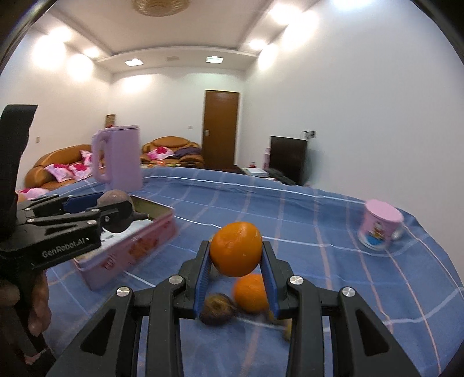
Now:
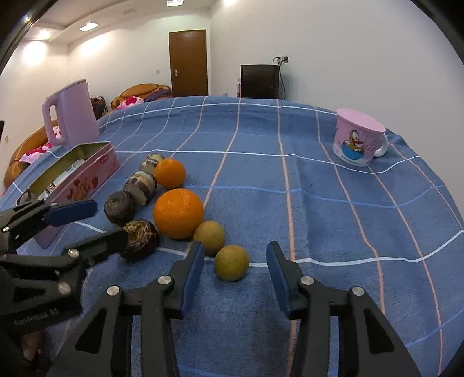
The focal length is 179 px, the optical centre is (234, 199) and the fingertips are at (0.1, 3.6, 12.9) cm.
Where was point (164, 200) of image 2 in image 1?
[244, 284]
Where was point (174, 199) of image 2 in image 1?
[254, 284]
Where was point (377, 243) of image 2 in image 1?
[390, 311]
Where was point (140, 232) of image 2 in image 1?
[225, 306]
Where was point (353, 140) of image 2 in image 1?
[376, 229]
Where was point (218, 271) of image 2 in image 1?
[285, 336]
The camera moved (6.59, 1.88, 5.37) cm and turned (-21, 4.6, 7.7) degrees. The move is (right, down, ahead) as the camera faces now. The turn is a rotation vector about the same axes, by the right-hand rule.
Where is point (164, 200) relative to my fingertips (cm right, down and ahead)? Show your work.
In image 1: (244, 284)
Lens distortion: too large to triangulate
Estimated depth ≈ 14.5 cm
Right of the camera ≈ -6.0 cm
Down from the camera ≈ 0.1 cm
From the fingertips = (right, down, depth) - fingertips = (-6.0, 0.1, 14.5) - (0.1, 3.6, 12.9) = (-6.1, -3.5, 1.6) cm
Between the fingers? no
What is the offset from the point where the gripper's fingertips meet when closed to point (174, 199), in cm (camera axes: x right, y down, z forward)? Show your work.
In image 1: (254, 284)
Lens distortion: too large to triangulate
Estimated depth ≈ 14.4 cm
Right of the camera ≈ -5.0 cm
Down from the camera ≈ 0.0 cm
From the fingertips = (right, down, depth) - fingertips = (-5.0, 0.0, 14.4) - (0.1, 3.6, 12.9) = (-5.1, -3.6, 1.5) cm
Between the fingers? no
